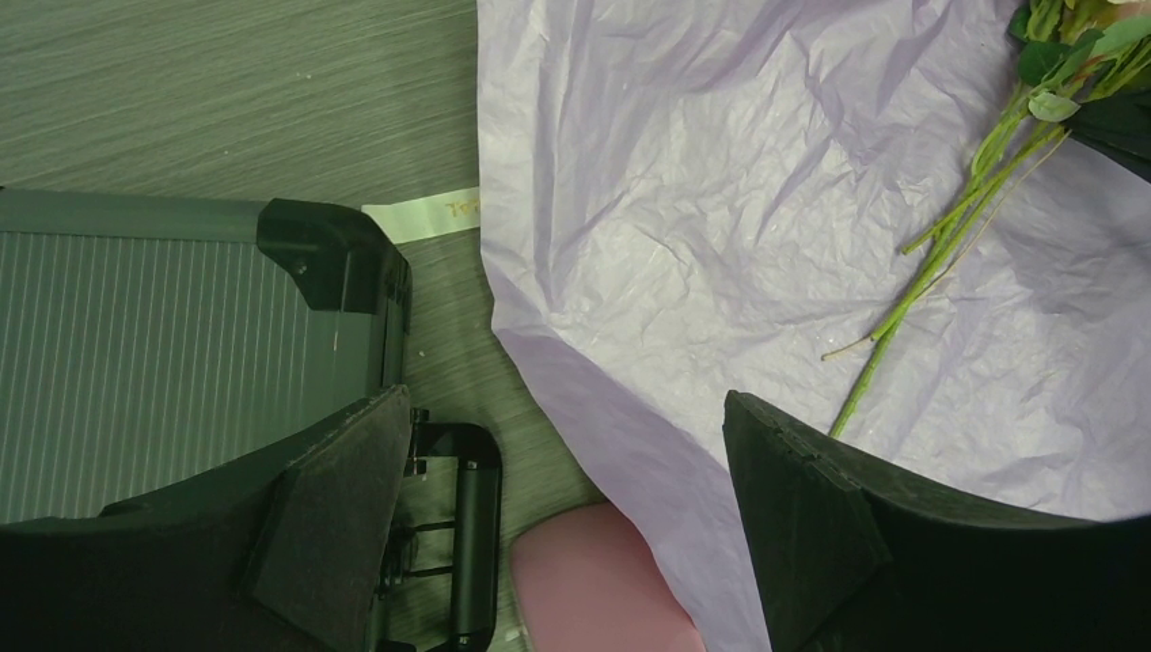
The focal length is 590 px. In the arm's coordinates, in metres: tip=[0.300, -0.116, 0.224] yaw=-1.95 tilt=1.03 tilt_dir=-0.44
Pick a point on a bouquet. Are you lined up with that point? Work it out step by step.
Bouquet: at (1081, 95)
Going straight down, the gripper lands at: (539, 409)
Gap right in the image ≈ 0.353 m
Gap up in the image ≈ 0.203 m
Image right, in the arm's axes = (cos(yaw), sin(yaw)) = (cos(-1.95), sin(-1.95)) = (-0.370, -0.929)
Image up, in the arm's axes = (-sin(yaw), cos(yaw)) = (0.929, -0.370)
Move = gap right × image right + gap up × image up = 0.353 × (-0.370, -0.929) + 0.203 × (0.929, -0.370) = (0.058, -0.403) m
New position = tip + move = (0.300, -0.116) + (0.058, -0.403) = (0.358, -0.519) m
Distance to move = √(0.058² + (-0.403)²) = 0.407 m
Lined up (within 0.02 m)? 0.407 ≥ 0.02, so no
